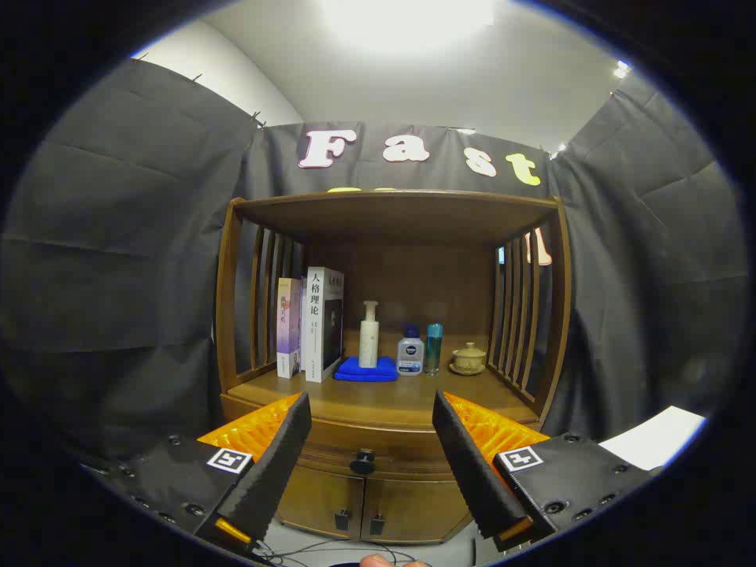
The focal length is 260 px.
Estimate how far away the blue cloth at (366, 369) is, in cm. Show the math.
Physical size ≈ 12.4 cm
Opposite edges: (338, 369), (395, 369)
Apparent size = 395 − 338 = 57 px
Depth = focal length × physical size / apparent size = 260 × 12.4 / 57 = 56.6 cm
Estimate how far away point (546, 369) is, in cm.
31.8
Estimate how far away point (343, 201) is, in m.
0.39
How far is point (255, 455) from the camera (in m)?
0.07
